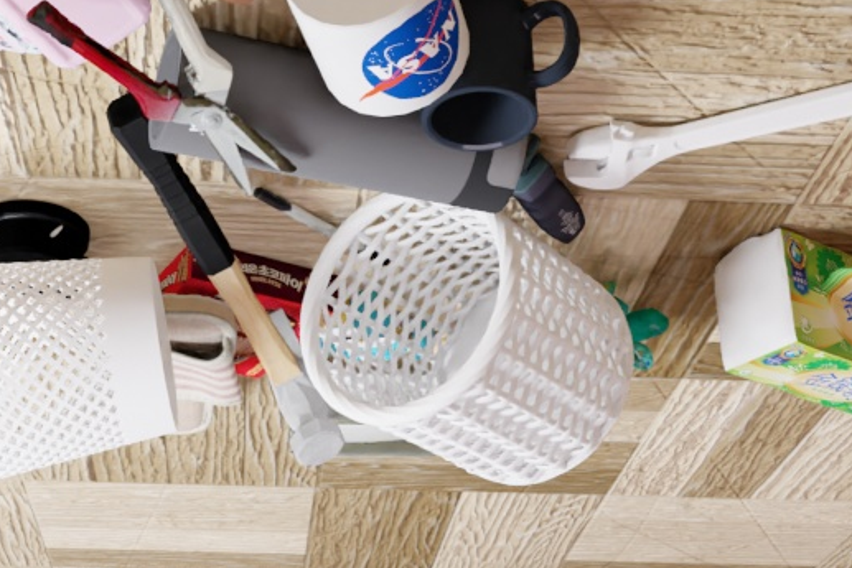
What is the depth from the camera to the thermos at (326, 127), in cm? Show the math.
Edge pixels: (147, 124), (510, 196)
Physical size parallel to the image plane ≈ 24.2 cm
Apparent size = √((510 − 147)² + (196 − 124)²) = 370 px
Focal length ≈ 1510 px
Depth = focal length × physical size / apparent size = 1510 × 24.2 / 370 = 98.8 cm
